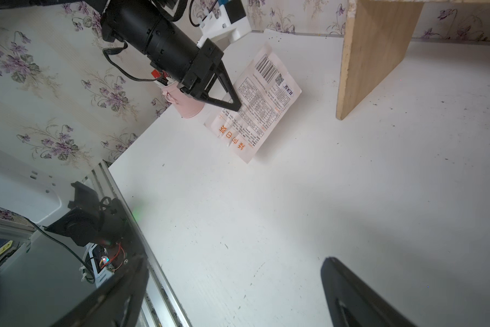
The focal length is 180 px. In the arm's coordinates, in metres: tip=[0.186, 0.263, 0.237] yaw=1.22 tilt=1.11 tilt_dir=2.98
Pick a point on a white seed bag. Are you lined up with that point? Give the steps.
White seed bag: pixel (262, 113)
Spot straight below the gripper: (287, 290)
Error right in the picture ≈ 0.008 m, ignoring height (the point only appears left of the landing spot because of the viewpoint)
Error up in the picture ≈ 0.250 m
Picture right, in the arm's axes = (cos(yaw), sin(yaw)) = (cos(1.22), sin(1.22)) = (0.344, 0.939)
Picture up, in the arm's axes = (-sin(yaw), cos(yaw)) = (-0.939, 0.344)
Move = error right × picture right + error up × picture up = 0.008 × (0.344, 0.939) + 0.250 × (-0.939, 0.344) = (-0.232, 0.094) m
Goal = tip + move = (0.186, 0.263) + (-0.232, 0.094) = (-0.046, 0.357) m
Distance to move = √((-0.232)² + 0.094²) = 0.250 m
Lined up (within 0.02 m)? 0.250 ≥ 0.02, so no
